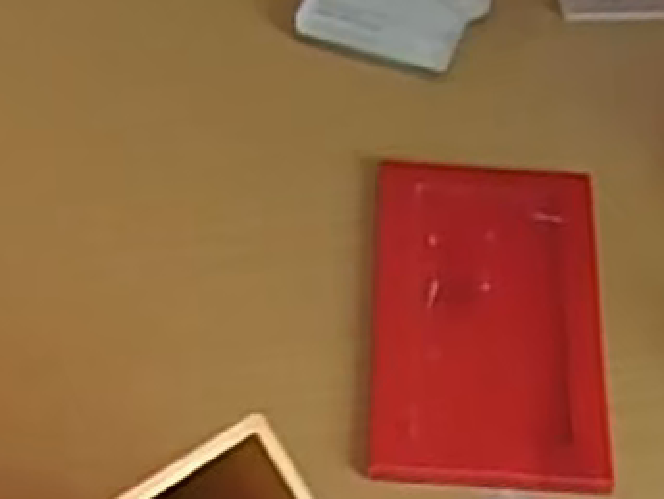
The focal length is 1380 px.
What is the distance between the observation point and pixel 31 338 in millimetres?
624

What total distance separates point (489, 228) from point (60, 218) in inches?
8.01

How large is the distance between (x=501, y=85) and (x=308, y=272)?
138mm

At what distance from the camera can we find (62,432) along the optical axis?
596 mm

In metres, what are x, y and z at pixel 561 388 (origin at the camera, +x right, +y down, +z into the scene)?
(0.096, 0.058, 0.575)

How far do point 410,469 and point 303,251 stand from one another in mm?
125

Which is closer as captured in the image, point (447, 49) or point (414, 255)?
point (414, 255)

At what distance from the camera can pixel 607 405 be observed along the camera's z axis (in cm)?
57.4

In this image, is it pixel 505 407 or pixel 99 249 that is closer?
pixel 505 407

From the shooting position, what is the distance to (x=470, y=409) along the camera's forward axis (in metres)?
0.56

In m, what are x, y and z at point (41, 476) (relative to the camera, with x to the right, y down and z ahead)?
(-0.124, 0.097, 0.585)

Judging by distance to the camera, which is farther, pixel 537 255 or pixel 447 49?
pixel 447 49

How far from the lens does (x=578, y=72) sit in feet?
2.24

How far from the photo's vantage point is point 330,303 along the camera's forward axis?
0.61 metres

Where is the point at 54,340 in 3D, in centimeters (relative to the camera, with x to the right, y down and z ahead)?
(-12.5, 4.1, 62.2)

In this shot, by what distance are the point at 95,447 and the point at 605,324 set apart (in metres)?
0.23

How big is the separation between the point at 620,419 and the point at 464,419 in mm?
68

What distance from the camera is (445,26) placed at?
688mm

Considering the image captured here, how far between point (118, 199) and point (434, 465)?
0.21 metres

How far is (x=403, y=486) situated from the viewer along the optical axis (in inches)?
21.50

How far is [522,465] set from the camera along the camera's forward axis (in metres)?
0.55
